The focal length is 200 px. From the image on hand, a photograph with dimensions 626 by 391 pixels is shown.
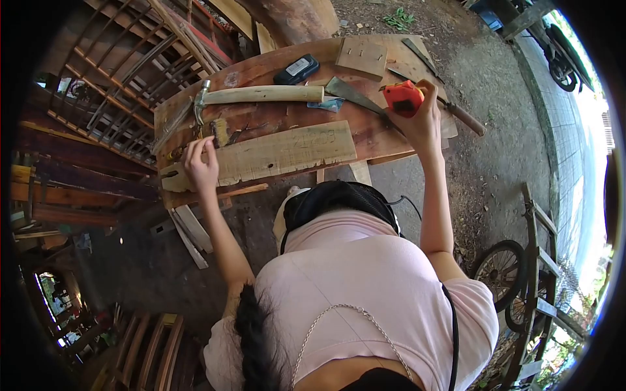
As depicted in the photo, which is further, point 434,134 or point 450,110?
point 450,110

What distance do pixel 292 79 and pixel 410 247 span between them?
0.40 meters

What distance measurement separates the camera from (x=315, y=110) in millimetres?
398

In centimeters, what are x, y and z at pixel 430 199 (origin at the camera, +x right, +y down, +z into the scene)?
(19.8, 0.1, 30.7)

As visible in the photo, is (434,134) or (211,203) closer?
(434,134)

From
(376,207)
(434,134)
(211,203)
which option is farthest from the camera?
(376,207)

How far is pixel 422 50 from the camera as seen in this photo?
36.3cm

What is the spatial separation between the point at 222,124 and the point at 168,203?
278 mm

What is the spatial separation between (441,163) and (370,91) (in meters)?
0.23

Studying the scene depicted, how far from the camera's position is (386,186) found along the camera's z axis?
1.28 meters

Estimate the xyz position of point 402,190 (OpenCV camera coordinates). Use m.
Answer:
(0.604, -0.056, 1.305)

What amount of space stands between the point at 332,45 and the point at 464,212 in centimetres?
149.9

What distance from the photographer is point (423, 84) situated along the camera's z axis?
0.25m

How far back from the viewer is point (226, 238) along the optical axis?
0.37 meters

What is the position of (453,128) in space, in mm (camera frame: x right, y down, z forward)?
(342, -175, 387)

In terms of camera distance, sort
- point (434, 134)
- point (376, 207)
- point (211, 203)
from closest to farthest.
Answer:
1. point (434, 134)
2. point (211, 203)
3. point (376, 207)

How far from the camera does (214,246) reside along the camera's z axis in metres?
0.38

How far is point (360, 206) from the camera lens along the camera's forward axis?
0.42 m

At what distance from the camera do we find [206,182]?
13.80 inches

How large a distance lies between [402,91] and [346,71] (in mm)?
185

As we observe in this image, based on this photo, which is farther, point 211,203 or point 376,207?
point 376,207

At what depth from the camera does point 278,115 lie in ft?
1.32

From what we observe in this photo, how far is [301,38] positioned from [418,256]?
128.2 cm
